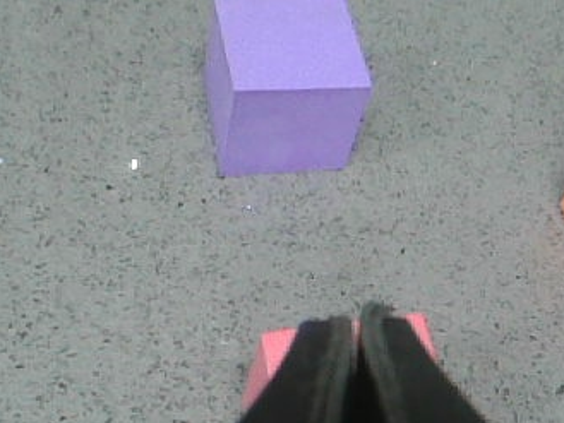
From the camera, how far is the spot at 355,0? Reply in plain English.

It's roughly 47.4 cm from the lens.

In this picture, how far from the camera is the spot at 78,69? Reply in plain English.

Looks like 41.5 cm.

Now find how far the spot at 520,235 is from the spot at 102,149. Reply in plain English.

20.0 cm or so.

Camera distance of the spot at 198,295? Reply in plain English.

Close to 35.5 cm.

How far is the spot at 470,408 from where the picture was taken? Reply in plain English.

I'd say 8.7 cm.

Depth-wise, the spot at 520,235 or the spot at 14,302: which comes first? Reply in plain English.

The spot at 14,302 is in front.

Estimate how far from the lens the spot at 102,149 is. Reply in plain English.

Roughly 39.0 cm from the viewpoint.

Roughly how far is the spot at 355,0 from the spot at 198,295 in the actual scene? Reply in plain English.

The distance is about 21.0 cm.

